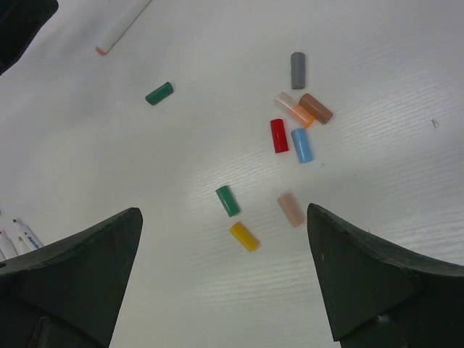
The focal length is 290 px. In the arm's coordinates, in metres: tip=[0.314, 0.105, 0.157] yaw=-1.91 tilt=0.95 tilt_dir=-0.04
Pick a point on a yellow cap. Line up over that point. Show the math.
Yellow cap: pixel (244, 236)
Going straight down, the gripper lands at: (280, 198)
Gap right in the image ≈ -0.037 m
Gap up in the image ≈ -0.037 m
Image right, in the arm's axes = (cos(yaw), sin(yaw)) = (cos(-1.91), sin(-1.91)) = (-0.333, -0.943)
Image up, in the arm's axes = (-sin(yaw), cos(yaw)) = (0.943, -0.333)
Move = gap right · image right + gap up · image up = -0.037 · (-0.333, -0.943) + (-0.037) · (0.943, -0.333) = (-0.023, 0.047) m
Target = tip + move = (0.314, 0.105) + (-0.023, 0.047) = (0.291, 0.152) m
Distance to move = √((-0.023)² + 0.047²) = 0.052 m
Lined up already (within 0.02 m)? 0.052 ≥ 0.02, so no
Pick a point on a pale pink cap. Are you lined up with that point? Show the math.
Pale pink cap: pixel (290, 209)
Going straight down, the gripper lands at: (280, 198)
Gap right in the image ≈ 0.009 m
Gap up in the image ≈ -0.010 m
Image right, in the arm's axes = (cos(yaw), sin(yaw)) = (cos(-1.91), sin(-1.91)) = (-0.333, -0.943)
Image up, in the arm's axes = (-sin(yaw), cos(yaw)) = (0.943, -0.333)
Move = gap right · image right + gap up · image up = 0.009 · (-0.333, -0.943) + (-0.010) · (0.943, -0.333) = (-0.012, -0.005) m
Target = tip + move = (0.314, 0.105) + (-0.012, -0.005) = (0.302, 0.100) m
Distance to move = √((-0.012)² + (-0.005)²) = 0.013 m
Lined up (within 0.02 m)? 0.013 < 0.02, so yes
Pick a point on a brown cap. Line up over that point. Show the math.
Brown cap: pixel (317, 108)
Going straight down, the gripper lands at: (280, 198)
Gap right in the image ≈ 0.036 m
Gap up in the image ≈ 0.079 m
Image right, in the arm's axes = (cos(yaw), sin(yaw)) = (cos(-1.91), sin(-1.91)) = (-0.333, -0.943)
Image up, in the arm's axes = (-sin(yaw), cos(yaw)) = (0.943, -0.333)
Move = gap right · image right + gap up · image up = 0.036 · (-0.333, -0.943) + 0.079 · (0.943, -0.333) = (0.063, -0.060) m
Target = tip + move = (0.314, 0.105) + (0.063, -0.060) = (0.377, 0.045) m
Distance to move = √(0.063² + (-0.060)²) = 0.087 m
Lined up already (within 0.02 m)? 0.087 ≥ 0.02, so no
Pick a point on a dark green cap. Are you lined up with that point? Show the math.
Dark green cap: pixel (158, 93)
Going straight down, the gripper lands at: (280, 198)
Gap right in the image ≈ -0.128 m
Gap up in the image ≈ 0.112 m
Image right, in the arm's axes = (cos(yaw), sin(yaw)) = (cos(-1.91), sin(-1.91)) = (-0.333, -0.943)
Image up, in the arm's axes = (-sin(yaw), cos(yaw)) = (0.943, -0.333)
Move = gap right · image right + gap up · image up = -0.128 · (-0.333, -0.943) + 0.112 · (0.943, -0.333) = (0.148, 0.083) m
Target = tip + move = (0.314, 0.105) + (0.148, 0.083) = (0.462, 0.188) m
Distance to move = √(0.148² + 0.083²) = 0.170 m
Lined up (within 0.02 m)? 0.170 ≥ 0.02, so no
